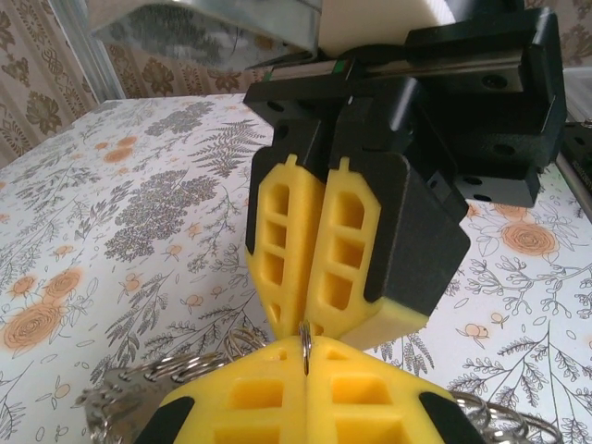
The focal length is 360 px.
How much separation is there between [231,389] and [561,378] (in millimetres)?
218

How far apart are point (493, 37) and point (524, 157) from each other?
1.51 inches

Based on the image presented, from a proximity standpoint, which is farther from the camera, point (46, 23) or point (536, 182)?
point (46, 23)

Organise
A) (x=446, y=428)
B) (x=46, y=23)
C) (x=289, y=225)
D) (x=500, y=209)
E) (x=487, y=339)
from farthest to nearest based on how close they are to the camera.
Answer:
(x=46, y=23) → (x=500, y=209) → (x=487, y=339) → (x=289, y=225) → (x=446, y=428)

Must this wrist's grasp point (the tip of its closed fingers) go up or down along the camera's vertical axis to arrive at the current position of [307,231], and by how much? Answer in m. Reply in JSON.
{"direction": "up", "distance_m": 0.031}

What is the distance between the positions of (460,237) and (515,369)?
14.5cm

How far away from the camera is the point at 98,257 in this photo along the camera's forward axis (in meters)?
0.335

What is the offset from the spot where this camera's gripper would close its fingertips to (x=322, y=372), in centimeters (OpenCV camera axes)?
(0.3, -0.5, -2.2)

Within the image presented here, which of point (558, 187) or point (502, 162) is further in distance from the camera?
point (558, 187)

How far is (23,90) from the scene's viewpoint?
57.8 cm

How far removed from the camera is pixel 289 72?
128 millimetres

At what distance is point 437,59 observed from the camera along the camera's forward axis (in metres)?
0.095

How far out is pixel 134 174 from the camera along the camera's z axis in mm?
451

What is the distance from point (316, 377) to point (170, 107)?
63.6 cm

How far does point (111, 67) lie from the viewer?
707mm

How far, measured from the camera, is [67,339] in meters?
0.266

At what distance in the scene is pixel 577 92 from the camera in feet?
1.593

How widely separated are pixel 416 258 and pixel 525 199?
0.051m

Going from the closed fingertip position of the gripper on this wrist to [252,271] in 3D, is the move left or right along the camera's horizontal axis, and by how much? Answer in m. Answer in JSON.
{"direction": "left", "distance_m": 0.019}

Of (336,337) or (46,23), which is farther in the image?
(46,23)

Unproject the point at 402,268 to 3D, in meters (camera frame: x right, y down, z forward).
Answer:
(0.027, 0.012, 0.095)

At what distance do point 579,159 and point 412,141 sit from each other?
35.5 centimetres

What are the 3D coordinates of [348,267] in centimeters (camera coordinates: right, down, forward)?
(1.3, 1.2, 9.9)

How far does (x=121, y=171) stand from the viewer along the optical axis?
0.461 m

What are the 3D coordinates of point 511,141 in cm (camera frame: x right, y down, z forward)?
(5.9, -2.2, 9.9)

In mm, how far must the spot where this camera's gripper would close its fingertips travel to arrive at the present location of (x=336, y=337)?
11

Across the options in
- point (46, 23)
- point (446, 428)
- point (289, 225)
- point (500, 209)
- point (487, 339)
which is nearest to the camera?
point (446, 428)
